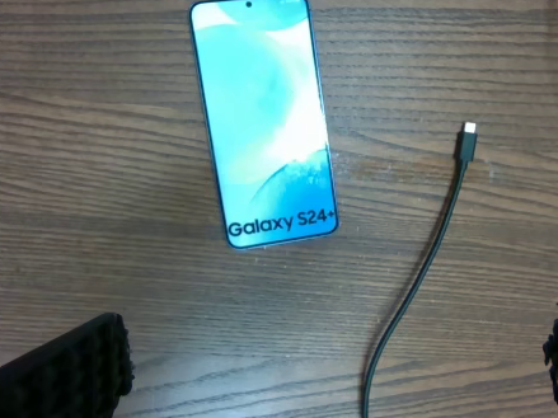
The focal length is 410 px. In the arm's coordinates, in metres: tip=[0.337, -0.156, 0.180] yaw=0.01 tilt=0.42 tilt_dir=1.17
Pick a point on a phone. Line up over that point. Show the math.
Phone: at (252, 31)
Where the gripper would land: (277, 220)
Error right in the image ≈ -0.016 m
Error up in the image ≈ 0.119 m
Image right, in the arm's axes = (cos(yaw), sin(yaw)) = (cos(0.01), sin(0.01)) = (1.000, 0.010)
Image up, in the arm's axes = (-sin(yaw), cos(yaw)) = (-0.010, 1.000)
Move = error right × image right + error up × image up = -0.016 × (1.000, 0.010) + 0.119 × (-0.010, 1.000) = (-0.017, 0.119) m
Target = tip + move = (0.337, -0.156) + (-0.017, 0.119) = (0.320, -0.037) m
Distance to move = √((-0.017)² + 0.119²) = 0.120 m
Lined up before moving (within 0.02 m)? 0.120 ≥ 0.02, so no
